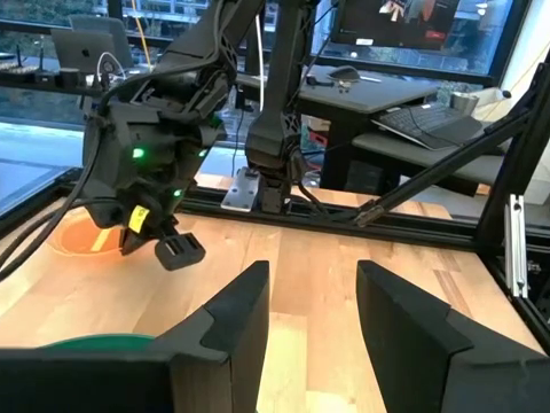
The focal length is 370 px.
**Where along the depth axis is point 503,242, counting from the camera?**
59.2 centimeters.

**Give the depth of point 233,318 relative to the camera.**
6.8 centimeters.

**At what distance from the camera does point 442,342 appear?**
6.1 centimeters.

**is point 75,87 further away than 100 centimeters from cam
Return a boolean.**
True

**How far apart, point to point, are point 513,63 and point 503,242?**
308.9 centimeters.

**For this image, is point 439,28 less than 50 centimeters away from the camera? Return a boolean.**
False

